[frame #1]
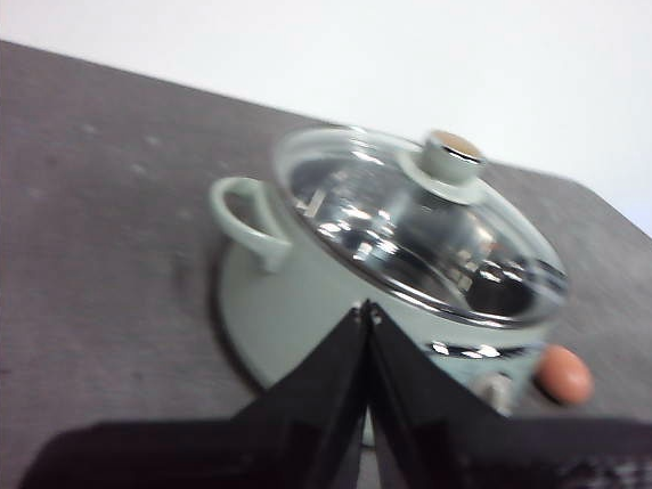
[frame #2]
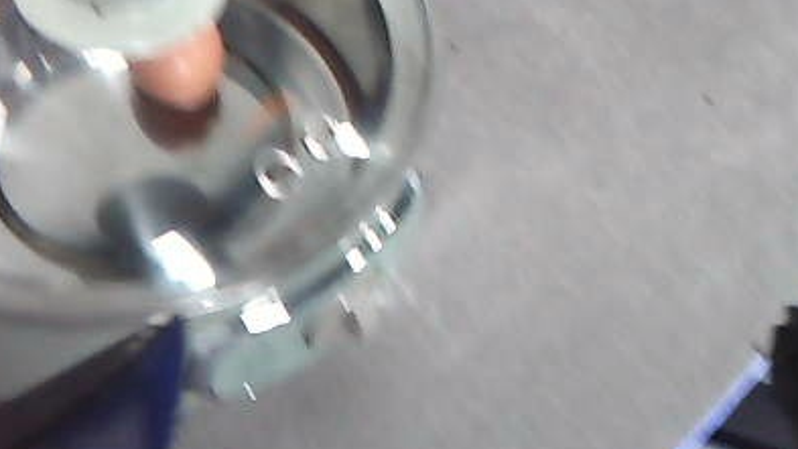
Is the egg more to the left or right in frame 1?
Right.
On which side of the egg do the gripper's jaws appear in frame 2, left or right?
Right.
